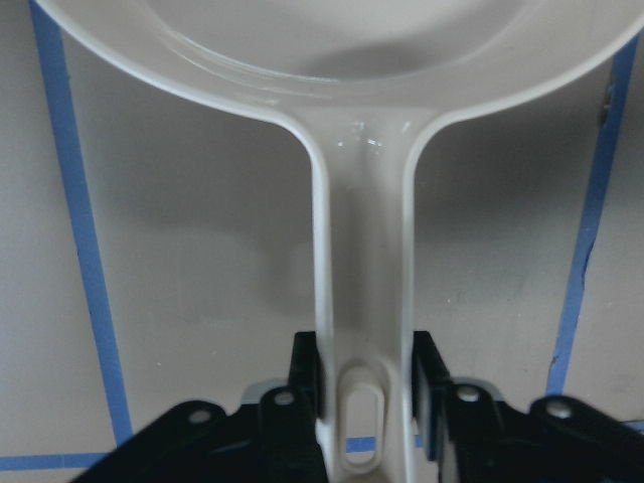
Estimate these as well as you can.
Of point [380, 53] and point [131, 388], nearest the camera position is point [380, 53].
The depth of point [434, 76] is 0.190 metres.
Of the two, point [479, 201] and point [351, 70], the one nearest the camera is point [351, 70].
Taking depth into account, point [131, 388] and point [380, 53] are 0.202 metres apart.
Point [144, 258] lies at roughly 0.218 metres from the camera.
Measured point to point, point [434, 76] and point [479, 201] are 0.064 metres apart.
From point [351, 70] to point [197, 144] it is 0.072 metres.
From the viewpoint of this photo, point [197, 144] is 0.202 metres away.
